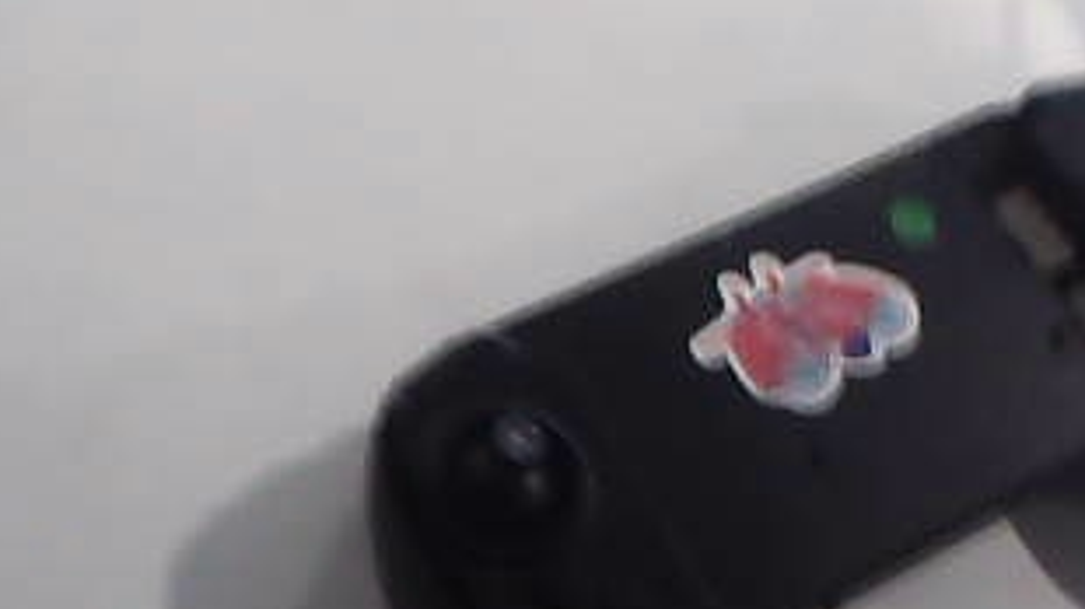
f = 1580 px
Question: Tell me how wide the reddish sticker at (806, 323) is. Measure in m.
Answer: 0.04 metres

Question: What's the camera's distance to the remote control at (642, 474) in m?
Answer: 0.31 metres

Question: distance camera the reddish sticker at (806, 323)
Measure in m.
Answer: 0.34 metres

